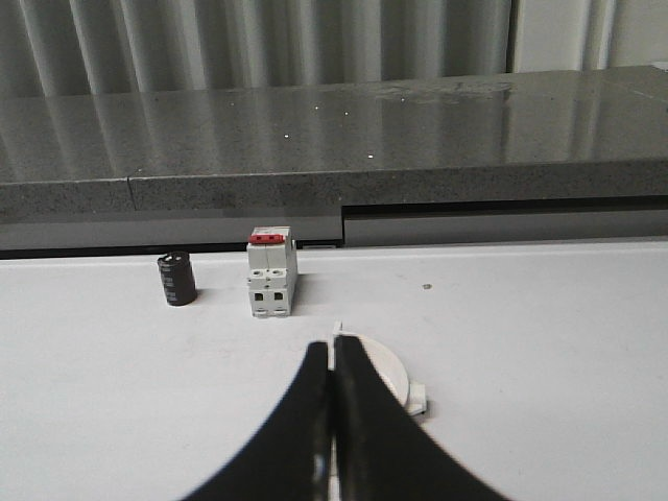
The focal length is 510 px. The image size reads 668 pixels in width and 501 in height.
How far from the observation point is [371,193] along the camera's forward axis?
55.5cm

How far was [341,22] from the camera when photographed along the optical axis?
1044 millimetres

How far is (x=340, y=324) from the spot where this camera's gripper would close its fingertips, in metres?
0.341

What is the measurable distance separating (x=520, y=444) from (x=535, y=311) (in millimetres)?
159

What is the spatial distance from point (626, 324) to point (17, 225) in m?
0.644

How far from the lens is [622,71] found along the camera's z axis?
3.272 ft

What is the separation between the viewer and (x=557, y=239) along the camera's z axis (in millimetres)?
576

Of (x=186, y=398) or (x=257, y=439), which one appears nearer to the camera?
(x=257, y=439)

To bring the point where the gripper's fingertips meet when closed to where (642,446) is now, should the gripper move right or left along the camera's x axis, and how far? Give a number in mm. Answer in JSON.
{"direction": "right", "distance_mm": 188}

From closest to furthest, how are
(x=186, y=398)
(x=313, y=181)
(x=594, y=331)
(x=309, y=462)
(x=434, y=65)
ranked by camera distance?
(x=309, y=462), (x=186, y=398), (x=594, y=331), (x=313, y=181), (x=434, y=65)

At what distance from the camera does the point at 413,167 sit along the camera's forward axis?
544 millimetres

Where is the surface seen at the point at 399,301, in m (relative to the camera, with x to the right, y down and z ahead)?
(0.065, 0.059, 0.485)

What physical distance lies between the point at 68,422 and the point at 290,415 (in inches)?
13.97

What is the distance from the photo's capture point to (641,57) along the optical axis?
1.067 metres

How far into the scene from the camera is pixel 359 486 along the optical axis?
6.6 centimetres

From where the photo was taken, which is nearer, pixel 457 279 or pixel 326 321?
pixel 326 321

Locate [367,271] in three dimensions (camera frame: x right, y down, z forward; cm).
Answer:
(3.9, 3.5, 53.7)

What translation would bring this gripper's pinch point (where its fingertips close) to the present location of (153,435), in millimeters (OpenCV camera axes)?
(-123, 102, 236)

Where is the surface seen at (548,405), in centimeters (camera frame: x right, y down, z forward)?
(14.9, 11.4, 35.5)

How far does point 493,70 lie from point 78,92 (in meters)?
0.890

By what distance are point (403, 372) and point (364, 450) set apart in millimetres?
309

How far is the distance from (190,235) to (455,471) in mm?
562

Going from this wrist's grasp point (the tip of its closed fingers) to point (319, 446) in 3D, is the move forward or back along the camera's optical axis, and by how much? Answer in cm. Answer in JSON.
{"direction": "back", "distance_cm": 4.2}

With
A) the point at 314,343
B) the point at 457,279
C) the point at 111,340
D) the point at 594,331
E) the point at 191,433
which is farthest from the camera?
the point at 457,279

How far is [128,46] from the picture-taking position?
1.081m

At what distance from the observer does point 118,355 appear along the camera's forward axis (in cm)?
43.6

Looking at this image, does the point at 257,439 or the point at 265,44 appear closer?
the point at 257,439
